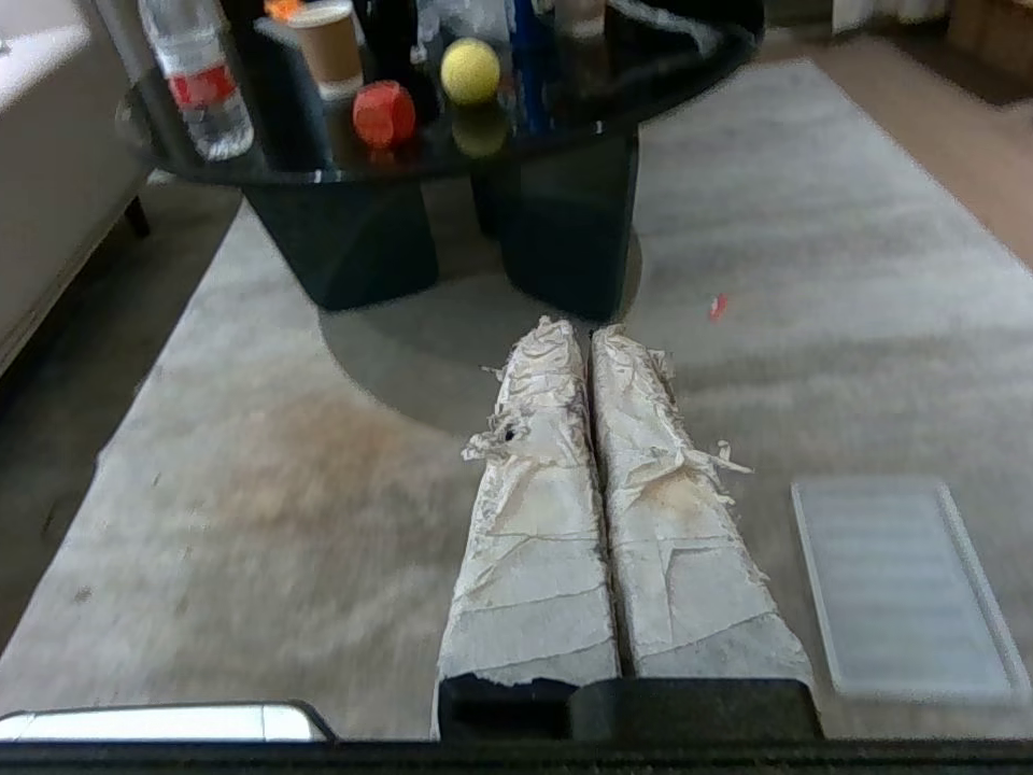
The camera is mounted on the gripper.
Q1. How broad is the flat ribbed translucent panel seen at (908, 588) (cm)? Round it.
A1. Best guess: 20 cm.

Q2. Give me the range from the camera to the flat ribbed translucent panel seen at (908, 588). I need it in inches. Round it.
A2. It's roughly 30 in from the lens.

